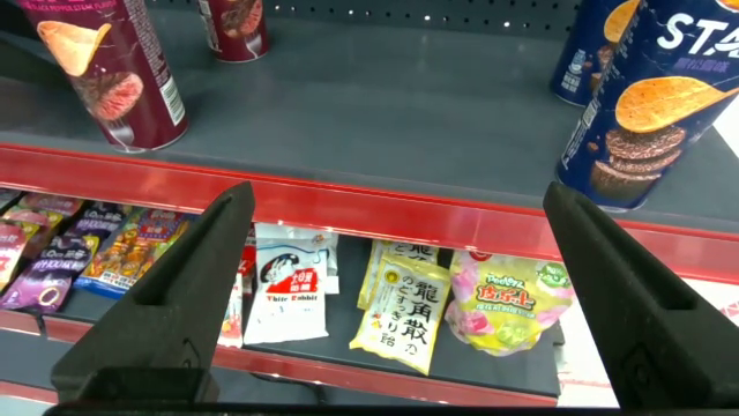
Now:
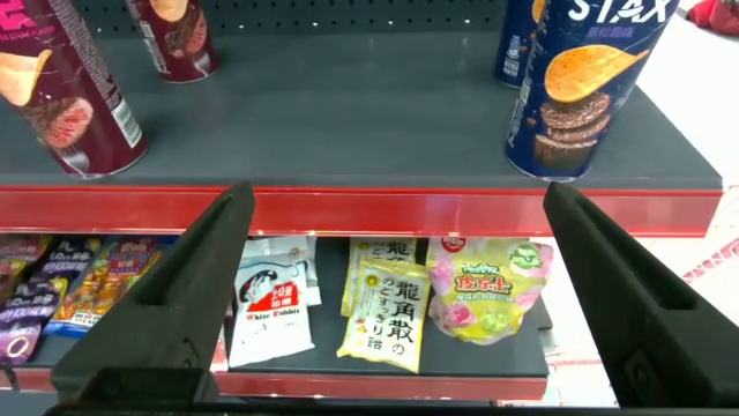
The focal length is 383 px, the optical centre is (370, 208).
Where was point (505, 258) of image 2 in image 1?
[532, 274]
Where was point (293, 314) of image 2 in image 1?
[311, 301]
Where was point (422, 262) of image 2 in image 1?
[444, 266]
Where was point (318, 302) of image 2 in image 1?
[336, 291]
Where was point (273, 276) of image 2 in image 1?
[294, 260]
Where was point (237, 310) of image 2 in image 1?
[256, 289]
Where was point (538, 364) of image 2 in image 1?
[550, 383]
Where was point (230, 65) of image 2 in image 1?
[281, 49]
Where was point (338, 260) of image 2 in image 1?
[361, 252]
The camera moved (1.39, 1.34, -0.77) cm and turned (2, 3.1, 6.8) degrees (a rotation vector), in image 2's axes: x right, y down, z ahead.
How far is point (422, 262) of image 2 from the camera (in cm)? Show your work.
Match in image 1: (444, 266)
Lens distortion: small
Corrected for the turn = (444, 266) rotated by (-2, -3.1, -6.8) degrees = (430, 271)
Shift in y = 271 − 262 = 9 px, too small to triangulate
Depth ≈ 74.4 cm
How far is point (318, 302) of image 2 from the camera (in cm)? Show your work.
Match in image 1: (336, 291)
Lens distortion: small
Corrected for the turn = (336, 291) rotated by (-2, -3.1, -6.8) degrees = (326, 310)
Shift in x = 326 − 318 = 8 px, too small to triangulate
Depth ≈ 68.9 cm
